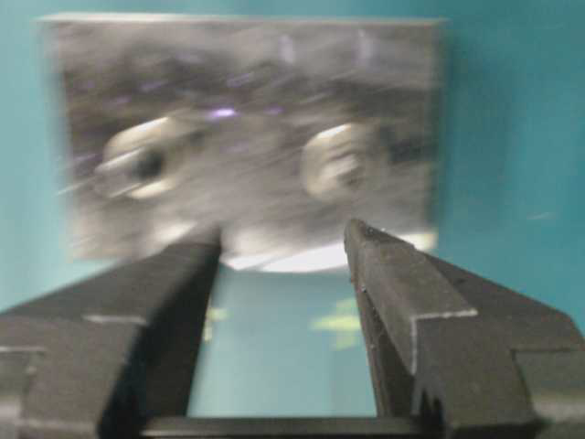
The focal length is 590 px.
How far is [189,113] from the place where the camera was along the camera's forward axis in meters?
0.232

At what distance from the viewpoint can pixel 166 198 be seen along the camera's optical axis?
0.794ft

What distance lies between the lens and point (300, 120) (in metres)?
0.230

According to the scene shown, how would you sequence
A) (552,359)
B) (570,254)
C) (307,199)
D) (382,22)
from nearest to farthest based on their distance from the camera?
(552,359) → (382,22) → (307,199) → (570,254)

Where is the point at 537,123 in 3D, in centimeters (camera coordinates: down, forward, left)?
(-4.4, 24.8, -10.4)

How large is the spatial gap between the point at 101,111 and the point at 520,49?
0.169 meters

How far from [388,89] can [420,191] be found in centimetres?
4.2

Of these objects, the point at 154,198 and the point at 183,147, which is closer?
the point at 183,147

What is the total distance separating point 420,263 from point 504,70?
16.0 cm

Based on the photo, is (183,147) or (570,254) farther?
(570,254)

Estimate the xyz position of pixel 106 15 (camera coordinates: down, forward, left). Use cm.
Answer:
(-8.1, 22.5, 6.9)

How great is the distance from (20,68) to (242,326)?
0.499ft

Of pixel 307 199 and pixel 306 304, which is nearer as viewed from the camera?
pixel 307 199

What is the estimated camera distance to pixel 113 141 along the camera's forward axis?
236mm

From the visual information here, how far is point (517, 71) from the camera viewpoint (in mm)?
243

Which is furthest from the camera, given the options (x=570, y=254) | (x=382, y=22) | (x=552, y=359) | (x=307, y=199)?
(x=570, y=254)

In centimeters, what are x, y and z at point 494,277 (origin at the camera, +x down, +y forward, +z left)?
(2.2, 26.8, -9.3)

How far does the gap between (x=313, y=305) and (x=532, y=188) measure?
110 millimetres

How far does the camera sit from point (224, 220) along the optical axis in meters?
0.243

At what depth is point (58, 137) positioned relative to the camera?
26.4 centimetres

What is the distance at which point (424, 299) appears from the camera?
96 mm

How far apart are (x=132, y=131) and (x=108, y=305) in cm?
15.5

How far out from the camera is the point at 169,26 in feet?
0.730
